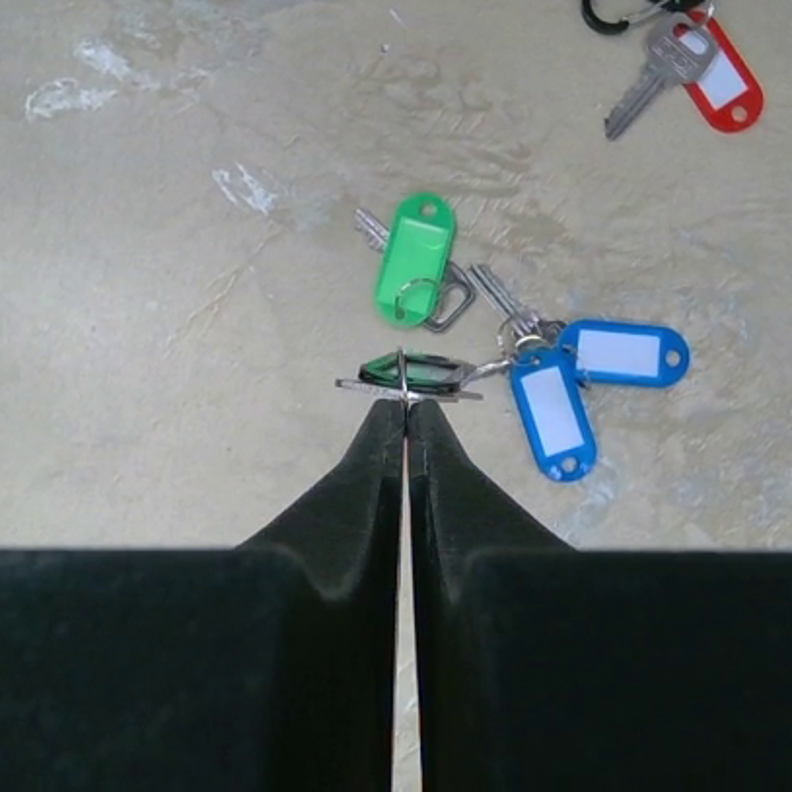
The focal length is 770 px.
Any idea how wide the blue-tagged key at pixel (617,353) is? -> 2.1 cm
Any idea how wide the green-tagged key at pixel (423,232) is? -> 2.1 cm
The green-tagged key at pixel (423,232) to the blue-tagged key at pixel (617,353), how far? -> 8.1 cm
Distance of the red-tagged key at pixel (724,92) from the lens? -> 27.9 cm
